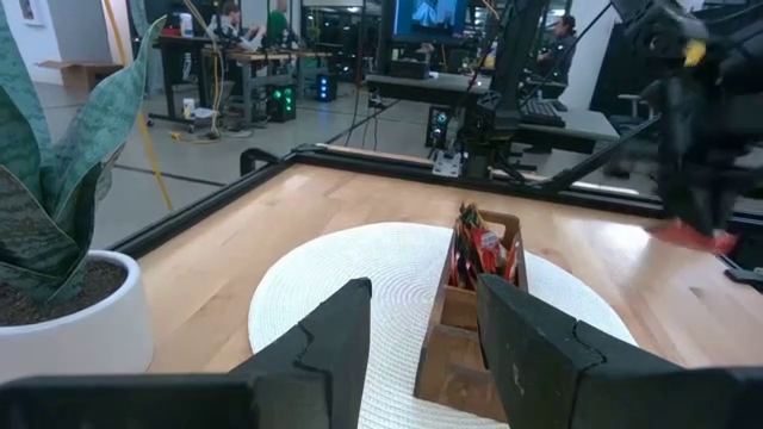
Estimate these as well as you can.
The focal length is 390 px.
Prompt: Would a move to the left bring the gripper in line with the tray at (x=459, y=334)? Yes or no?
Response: No

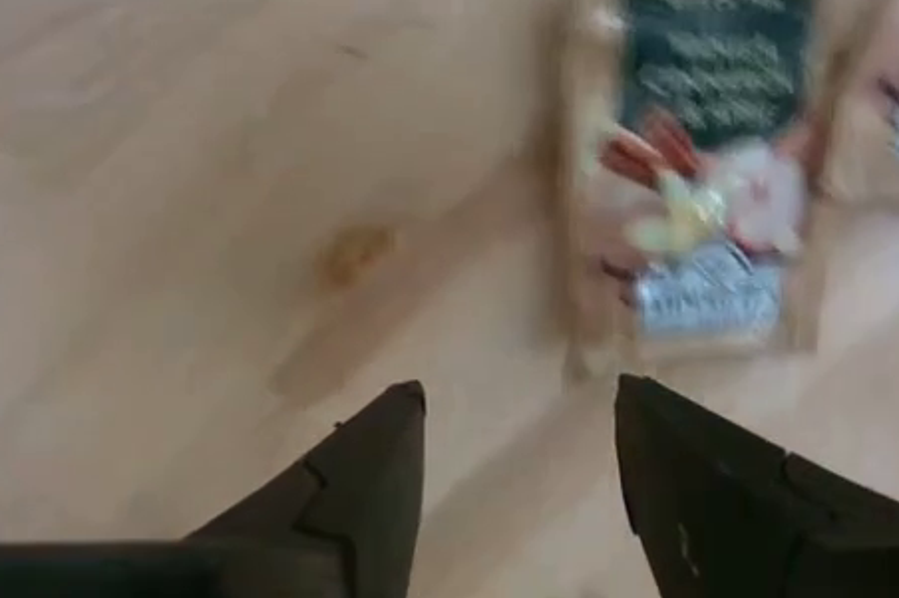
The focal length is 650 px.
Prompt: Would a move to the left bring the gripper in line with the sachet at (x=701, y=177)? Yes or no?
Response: No

